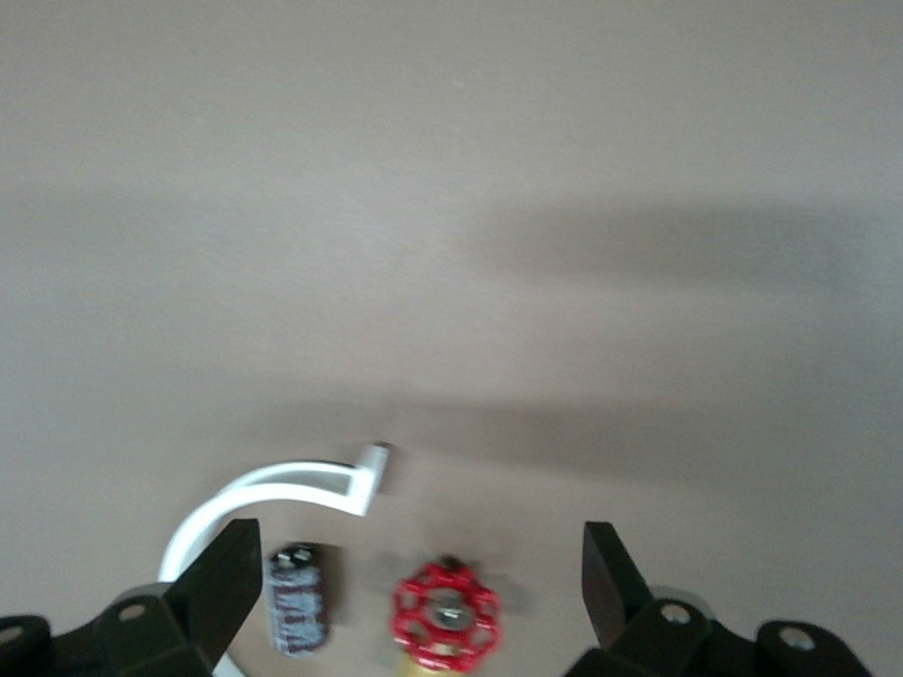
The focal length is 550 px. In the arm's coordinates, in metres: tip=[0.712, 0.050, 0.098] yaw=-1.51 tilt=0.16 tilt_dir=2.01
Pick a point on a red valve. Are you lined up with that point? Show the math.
Red valve: pixel (446, 612)
Spot straight below the gripper: (466, 442)
Offset right in the picture ≈ -0.006 m
Offset up in the picture ≈ -0.072 m
Picture right, in the arm's axes = (cos(yaw), sin(yaw)) = (cos(-1.51), sin(-1.51)) = (0.061, -0.998)
Picture up, in the arm's axes = (-sin(yaw), cos(yaw)) = (0.998, 0.061)
Move = offset right × picture right + offset up × picture up = -0.006 × (0.061, -0.998) + (-0.072) × (0.998, 0.061) = (-0.072, 0.002) m
Target = tip + move = (0.712, 0.050) + (-0.072, 0.002) = (0.640, 0.052) m
Length of the move = √((-0.072)² + 0.002²) = 0.072 m
Lined up (within 0.02 m)? 0.072 ≥ 0.02, so no
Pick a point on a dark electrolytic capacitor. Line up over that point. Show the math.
Dark electrolytic capacitor: pixel (295, 601)
Spot straight below the gripper: (466, 442)
Offset right in the picture ≈ -0.082 m
Offset up in the picture ≈ -0.075 m
Picture right, in the arm's axes = (cos(yaw), sin(yaw)) = (cos(-1.51), sin(-1.51)) = (0.061, -0.998)
Picture up, in the arm's axes = (-sin(yaw), cos(yaw)) = (0.998, 0.061)
Move = offset right × picture right + offset up × picture up = -0.082 × (0.061, -0.998) + (-0.075) × (0.998, 0.061) = (-0.080, 0.077) m
Target = tip + move = (0.712, 0.050) + (-0.080, 0.077) = (0.632, 0.127) m
Length of the move = √((-0.080)² + 0.077²) = 0.111 m
Lined up already (within 0.02 m)? 0.111 ≥ 0.02, so no
